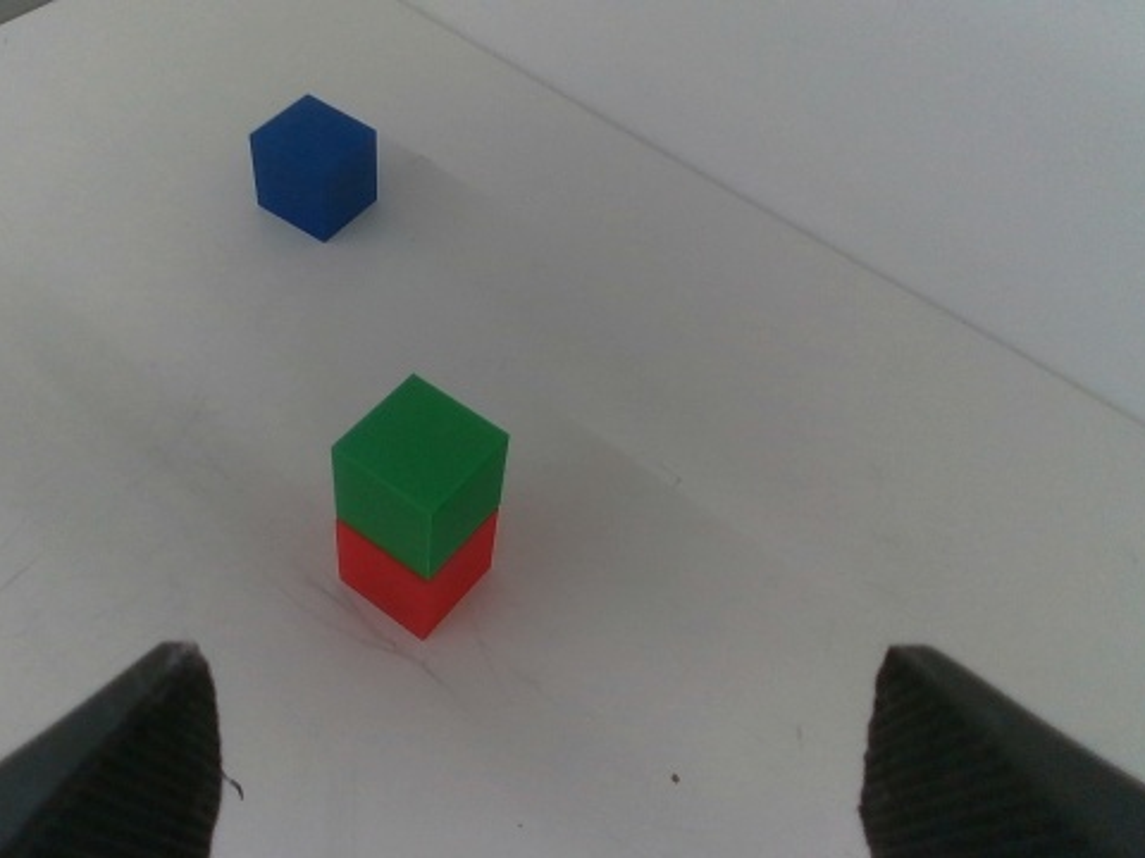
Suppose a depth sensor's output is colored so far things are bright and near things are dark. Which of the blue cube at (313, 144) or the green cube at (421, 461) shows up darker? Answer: the green cube
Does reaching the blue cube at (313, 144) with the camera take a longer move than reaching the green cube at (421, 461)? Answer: yes
